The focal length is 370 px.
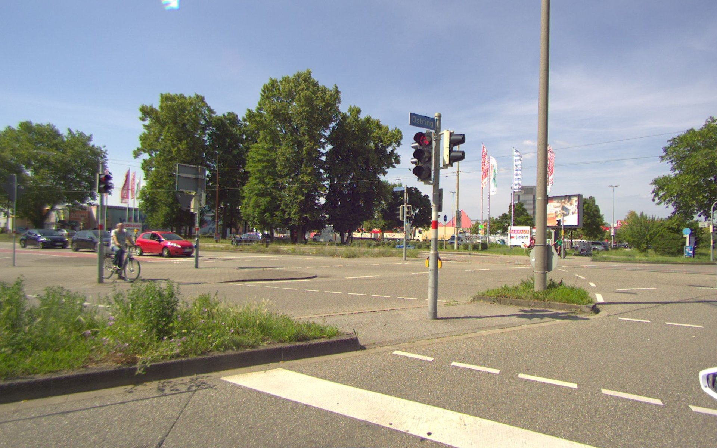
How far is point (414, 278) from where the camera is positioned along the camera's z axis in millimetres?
12069

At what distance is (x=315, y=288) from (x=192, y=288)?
319 centimetres

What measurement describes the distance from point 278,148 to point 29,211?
5888 centimetres

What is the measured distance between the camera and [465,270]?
14.6 metres

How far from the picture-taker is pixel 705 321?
6221 mm

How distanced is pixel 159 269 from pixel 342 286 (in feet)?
26.4

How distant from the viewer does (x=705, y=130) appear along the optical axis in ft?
109

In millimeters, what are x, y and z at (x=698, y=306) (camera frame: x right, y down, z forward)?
(7018, 1595, 7648)

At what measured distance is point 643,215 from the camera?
146ft

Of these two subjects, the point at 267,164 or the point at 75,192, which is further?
the point at 75,192

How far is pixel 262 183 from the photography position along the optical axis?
47.8 m

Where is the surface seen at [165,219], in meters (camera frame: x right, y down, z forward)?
(-30.87, -1.04, 58.15)

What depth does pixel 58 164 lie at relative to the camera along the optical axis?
67.4 m

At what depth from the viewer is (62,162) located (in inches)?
2732

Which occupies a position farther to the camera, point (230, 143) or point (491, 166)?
point (230, 143)

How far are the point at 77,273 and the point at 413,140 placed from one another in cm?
1210

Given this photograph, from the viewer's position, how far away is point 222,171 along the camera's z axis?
59.0 meters

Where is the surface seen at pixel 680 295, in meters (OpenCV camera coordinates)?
(7.93, 1.64, 9.12)

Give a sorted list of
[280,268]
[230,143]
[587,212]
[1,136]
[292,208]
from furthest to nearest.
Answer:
1. [1,136]
2. [230,143]
3. [587,212]
4. [292,208]
5. [280,268]

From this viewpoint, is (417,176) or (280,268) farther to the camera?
(280,268)

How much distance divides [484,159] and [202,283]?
37.9 meters

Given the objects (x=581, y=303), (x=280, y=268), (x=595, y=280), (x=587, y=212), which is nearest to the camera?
(x=581, y=303)

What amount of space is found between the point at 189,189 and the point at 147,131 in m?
48.4
